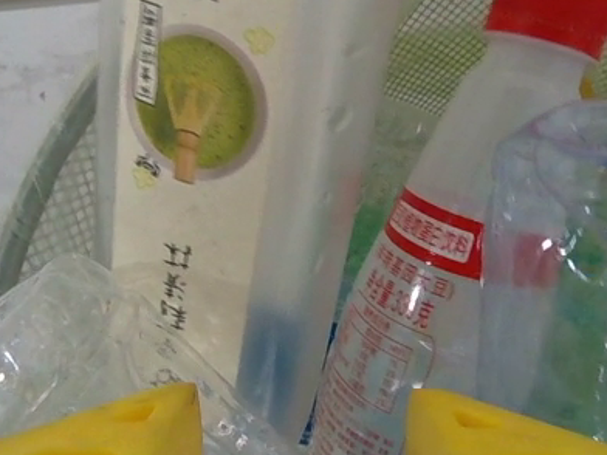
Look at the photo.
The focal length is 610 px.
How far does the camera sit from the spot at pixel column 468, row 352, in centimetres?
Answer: 15 cm
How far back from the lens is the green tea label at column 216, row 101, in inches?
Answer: 4 in
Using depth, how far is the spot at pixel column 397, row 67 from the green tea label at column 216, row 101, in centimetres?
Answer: 12 cm
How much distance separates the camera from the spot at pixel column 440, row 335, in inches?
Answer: 6 in
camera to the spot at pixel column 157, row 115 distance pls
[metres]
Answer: 0.12 m
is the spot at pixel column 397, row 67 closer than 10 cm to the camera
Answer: no
